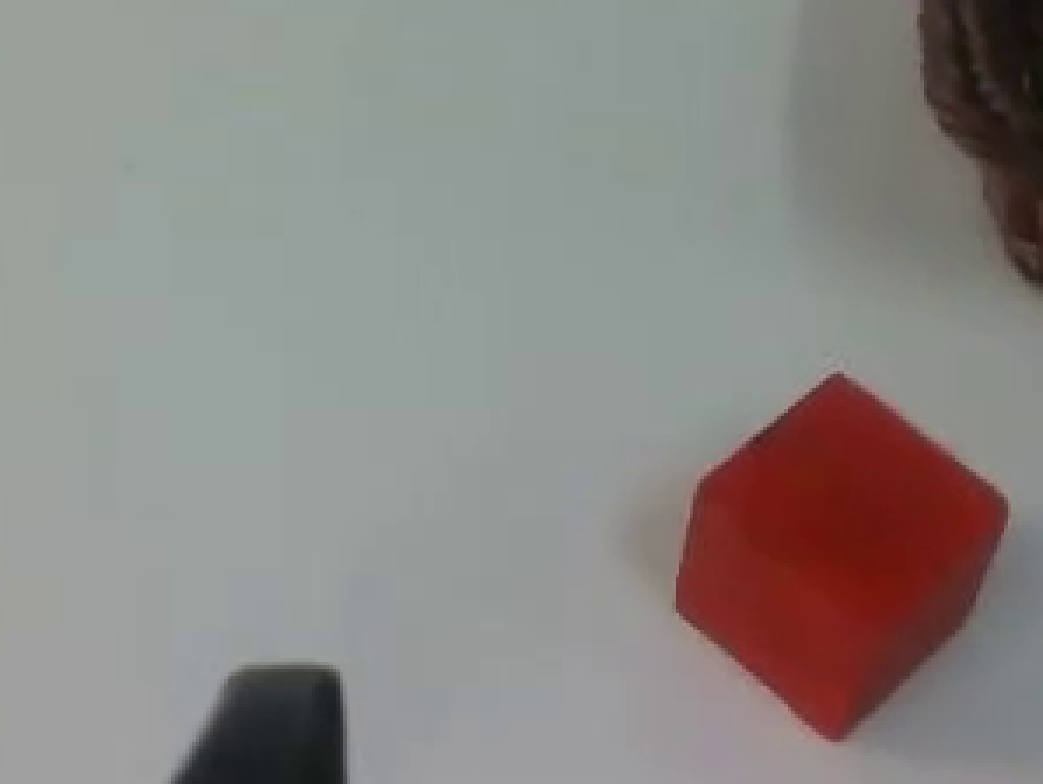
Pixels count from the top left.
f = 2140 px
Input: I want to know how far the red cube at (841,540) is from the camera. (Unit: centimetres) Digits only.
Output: 45.4
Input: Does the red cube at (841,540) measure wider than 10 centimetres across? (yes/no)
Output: no
